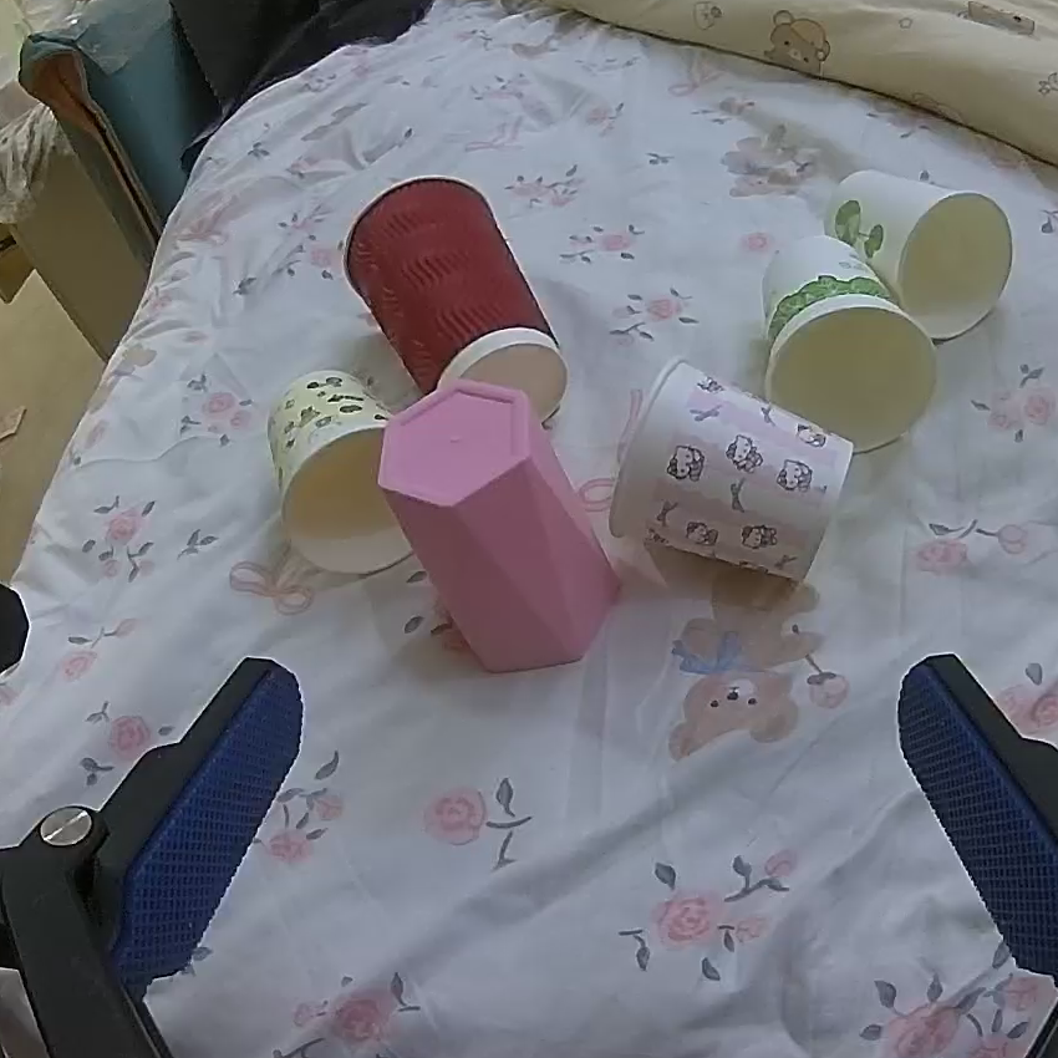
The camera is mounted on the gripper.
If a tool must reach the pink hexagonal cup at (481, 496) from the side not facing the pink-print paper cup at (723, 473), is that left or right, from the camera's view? Left.
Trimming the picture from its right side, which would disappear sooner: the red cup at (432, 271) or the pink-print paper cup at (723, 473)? The pink-print paper cup.
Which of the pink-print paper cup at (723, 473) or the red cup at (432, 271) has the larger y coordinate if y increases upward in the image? The red cup.
